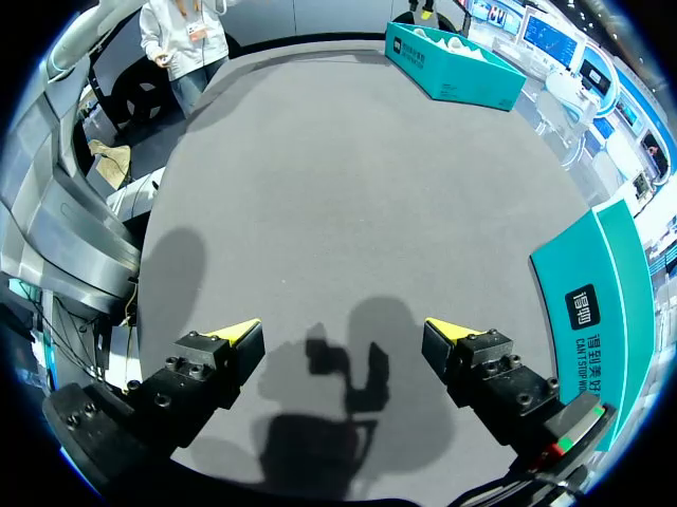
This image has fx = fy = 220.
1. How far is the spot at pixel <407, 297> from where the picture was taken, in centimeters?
Close to 24.3cm.
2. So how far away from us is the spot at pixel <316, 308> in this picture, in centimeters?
Roughly 23.8cm from the viewpoint.
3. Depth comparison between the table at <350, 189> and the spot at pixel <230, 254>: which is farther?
That's the table at <350, 189>.
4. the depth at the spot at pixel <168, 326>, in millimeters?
Estimated at 219mm.
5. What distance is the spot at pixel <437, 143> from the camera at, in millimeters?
I'd estimate 354mm.
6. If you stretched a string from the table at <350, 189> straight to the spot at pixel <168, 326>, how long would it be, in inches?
About 12.6in.
